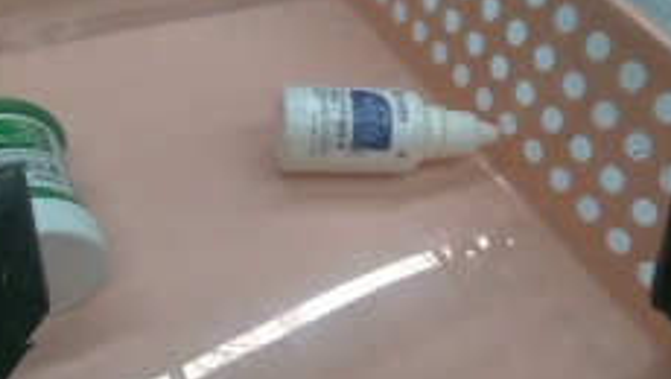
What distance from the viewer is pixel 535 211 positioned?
0.796 feet

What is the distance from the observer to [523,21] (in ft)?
0.740

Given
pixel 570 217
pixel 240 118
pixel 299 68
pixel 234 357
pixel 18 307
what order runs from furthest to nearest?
pixel 299 68 → pixel 240 118 → pixel 570 217 → pixel 234 357 → pixel 18 307

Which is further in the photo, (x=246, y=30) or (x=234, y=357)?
(x=246, y=30)

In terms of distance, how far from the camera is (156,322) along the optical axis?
190 mm

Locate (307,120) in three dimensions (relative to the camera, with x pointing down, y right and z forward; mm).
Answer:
(-23, -10, 220)

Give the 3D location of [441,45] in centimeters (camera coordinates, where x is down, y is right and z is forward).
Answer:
(-5.9, 4.3, 26.4)

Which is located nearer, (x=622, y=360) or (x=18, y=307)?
(x=18, y=307)

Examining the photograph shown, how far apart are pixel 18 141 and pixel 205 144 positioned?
0.073m

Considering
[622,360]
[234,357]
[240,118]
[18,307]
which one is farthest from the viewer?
[240,118]

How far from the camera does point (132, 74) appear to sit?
259 mm

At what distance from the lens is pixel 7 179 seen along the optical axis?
0.076 metres

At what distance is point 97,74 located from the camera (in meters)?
0.255

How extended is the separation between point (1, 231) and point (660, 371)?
0.207 metres

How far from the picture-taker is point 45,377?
0.173 meters

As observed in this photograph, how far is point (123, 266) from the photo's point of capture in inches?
7.91

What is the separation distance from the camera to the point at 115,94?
250mm

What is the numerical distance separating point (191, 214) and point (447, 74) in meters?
0.120

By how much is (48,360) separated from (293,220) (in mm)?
91

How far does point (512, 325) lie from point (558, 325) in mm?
17

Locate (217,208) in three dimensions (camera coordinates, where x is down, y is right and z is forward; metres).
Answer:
(0.007, -0.042, 0.222)

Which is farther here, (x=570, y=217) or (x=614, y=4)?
(x=570, y=217)

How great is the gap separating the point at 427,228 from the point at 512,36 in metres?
0.075
